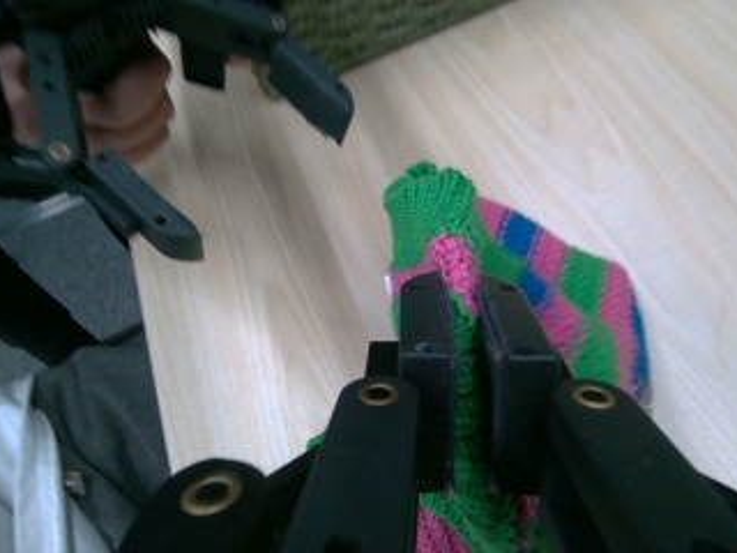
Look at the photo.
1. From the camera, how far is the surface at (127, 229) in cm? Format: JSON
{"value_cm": 16.4}
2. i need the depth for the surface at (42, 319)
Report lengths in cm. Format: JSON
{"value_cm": 49.1}
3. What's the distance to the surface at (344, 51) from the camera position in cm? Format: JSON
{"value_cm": 30.8}
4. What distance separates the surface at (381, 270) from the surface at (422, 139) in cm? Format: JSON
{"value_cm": 8.4}
